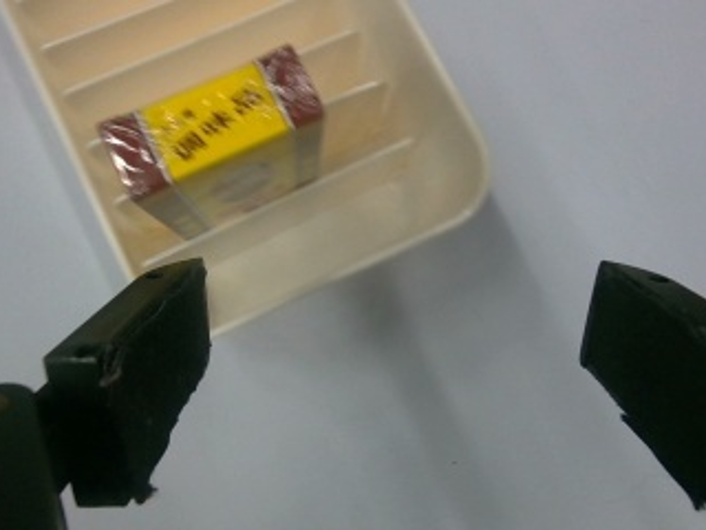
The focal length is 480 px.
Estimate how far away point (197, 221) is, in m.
0.177
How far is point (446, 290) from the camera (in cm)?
25.8
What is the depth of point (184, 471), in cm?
23.8
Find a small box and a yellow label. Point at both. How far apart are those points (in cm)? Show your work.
Small box: pixel (212, 151), depth ~ 13.0 cm
Yellow label: pixel (219, 118), depth ~ 13.1 cm
Difference across the image ~ 0.9 cm
Depth difference = 13.1 - 13.0 = 0.1 cm
Straight-line distance = sqrt(difference across the image**2 + depth difference**2) = sqrt(0.9**2 + 0.1**2) = 0.9 cm
